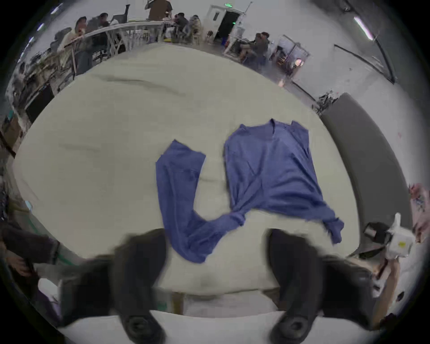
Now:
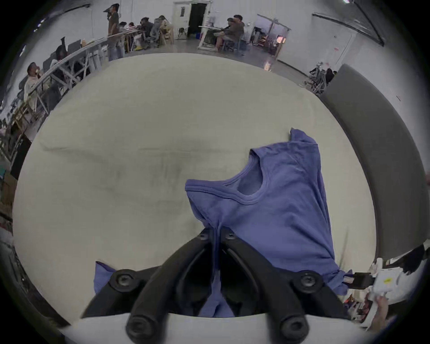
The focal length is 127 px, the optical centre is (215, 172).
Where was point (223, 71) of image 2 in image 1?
[251, 79]
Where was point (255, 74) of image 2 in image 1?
[270, 86]
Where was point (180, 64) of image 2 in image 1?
[222, 65]
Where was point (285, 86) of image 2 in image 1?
[293, 100]
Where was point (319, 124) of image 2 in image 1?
[312, 130]
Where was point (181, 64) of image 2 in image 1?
[223, 66]
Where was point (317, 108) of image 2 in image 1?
[315, 122]
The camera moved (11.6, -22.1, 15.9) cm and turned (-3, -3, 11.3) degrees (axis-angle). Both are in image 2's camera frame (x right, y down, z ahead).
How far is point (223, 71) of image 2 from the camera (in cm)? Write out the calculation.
Same point in image 1: (251, 79)
Lens distortion: too large to triangulate
Depth ≈ 52.2 cm
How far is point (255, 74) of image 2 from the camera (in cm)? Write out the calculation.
Same point in image 1: (270, 86)
Lens distortion: too large to triangulate
Depth ≈ 60.8 cm
